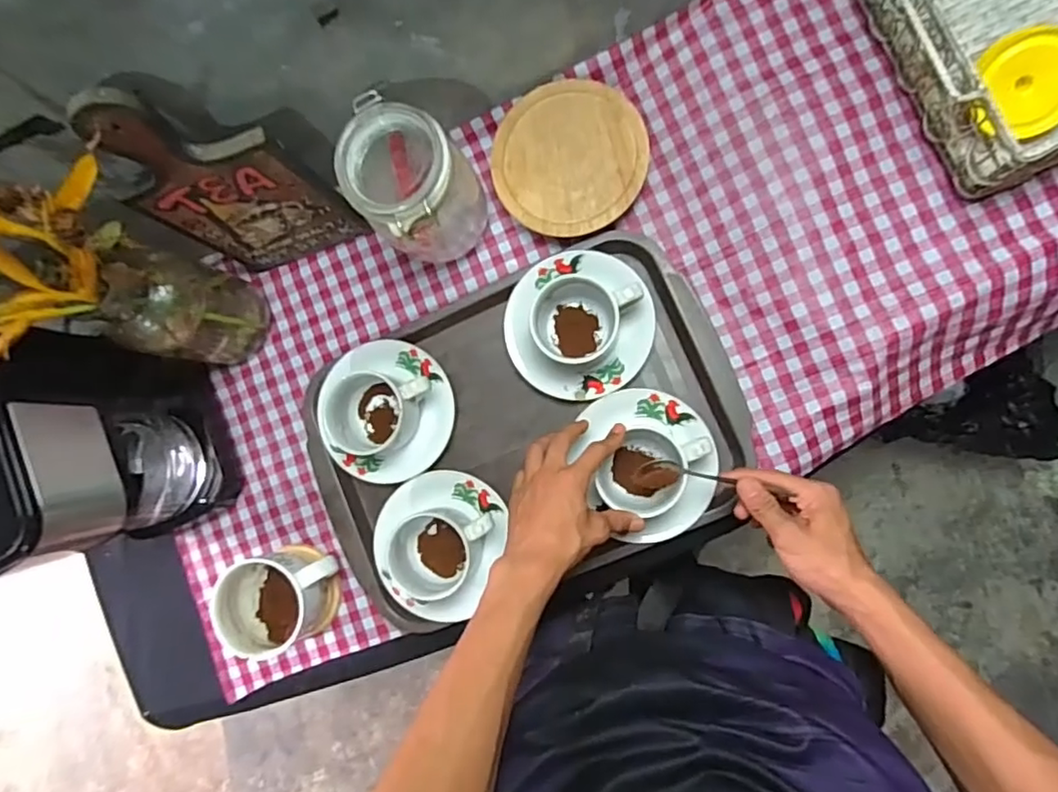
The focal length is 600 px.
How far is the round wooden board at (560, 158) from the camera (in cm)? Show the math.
Opposite edges: (489, 159), (650, 158)
Actual span: about 16.2 cm
Apparent span = sqrt((650 - 489)^2 + (159 - 158)^2) = 161 px
Distance = focal length * actual span / apparent span = 600 * 16.2 / 161 = 60.4 cm
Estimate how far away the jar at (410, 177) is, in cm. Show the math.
Opposite edges: (352, 99), (469, 252)
Actual span: about 18.4 cm
Apparent span = sqrt((469 - 352)^2 + (252 - 99)^2) = 193 px
Distance = focal length * actual span / apparent span = 600 * 18.4 / 193 = 57.2 cm
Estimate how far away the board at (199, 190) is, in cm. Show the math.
Opposite edges: (72, 97), (349, 239)
Actual span: about 28.0 cm
Apparent span = sqrt((349 - 72)^2 + (239 - 97)^2) = 311 px
Distance = focal length * actual span / apparent span = 600 * 28.0 / 311 = 54.0 cm
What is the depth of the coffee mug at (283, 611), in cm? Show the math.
Opposite edges: (210, 603), (340, 603)
Actual span: about 13.5 cm
Apparent span = 340 - 210 = 130 px
Distance = focal length * actual span / apparent span = 600 * 13.5 / 130 = 62.3 cm
